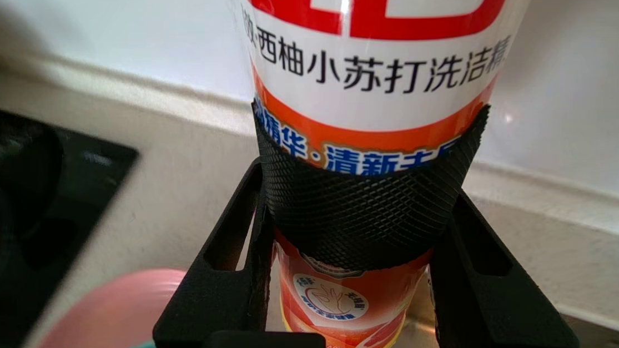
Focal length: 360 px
Q: Checking: how far is the spot at pixel (515, 270) from my camera right now (inches)? A rough figure will do.
A: About 3 inches.
Q: I'm trying to tell which is farther from the camera, the spot at pixel (224, 313) or the spot at pixel (101, 53).
A: The spot at pixel (101, 53).
Q: Is the spot at pixel (501, 301) more than 7 inches from where the picture was taken?
A: No.
Q: Estimate the camera's range to the spot at pixel (392, 213). Use inches. A rough figure will do.
A: About 3 inches.
Q: Distance between the spot at pixel (224, 313) and the spot at pixel (101, 53) please
Use inches. A rough figure will do.
A: About 16 inches.
Q: Estimate the distance from the camera to the spot at pixel (334, 206). Use inches. A rough figure will do.
A: About 3 inches.
